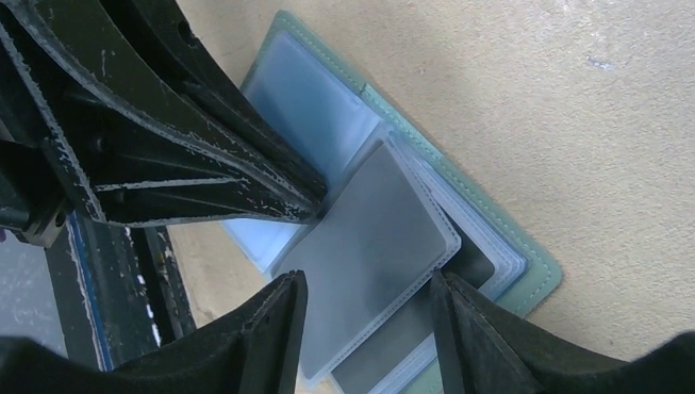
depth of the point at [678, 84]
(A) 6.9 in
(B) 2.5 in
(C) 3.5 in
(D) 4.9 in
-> D
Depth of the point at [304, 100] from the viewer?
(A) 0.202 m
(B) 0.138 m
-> A
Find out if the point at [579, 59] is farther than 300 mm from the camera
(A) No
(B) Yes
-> A
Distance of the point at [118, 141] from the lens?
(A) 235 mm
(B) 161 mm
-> B
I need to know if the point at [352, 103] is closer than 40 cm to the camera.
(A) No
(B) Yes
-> B
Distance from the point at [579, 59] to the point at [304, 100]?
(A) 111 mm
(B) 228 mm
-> A
